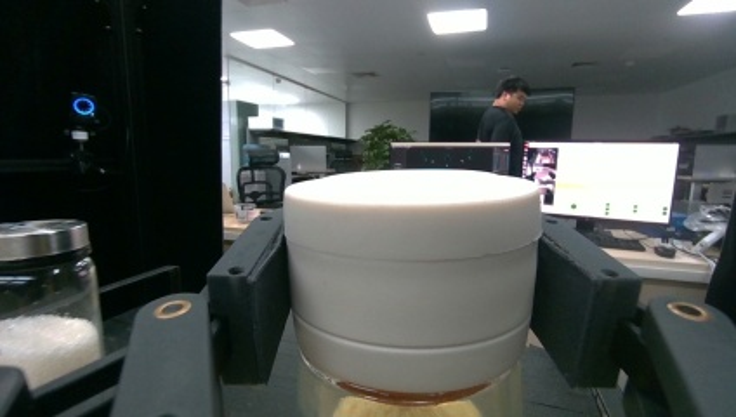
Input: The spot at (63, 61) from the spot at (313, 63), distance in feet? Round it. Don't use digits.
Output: Fourteen feet
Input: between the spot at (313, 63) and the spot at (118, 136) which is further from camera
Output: The spot at (313, 63)
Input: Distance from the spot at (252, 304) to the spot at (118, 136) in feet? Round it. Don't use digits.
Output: Five feet
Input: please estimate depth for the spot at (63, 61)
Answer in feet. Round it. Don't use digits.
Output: Four feet
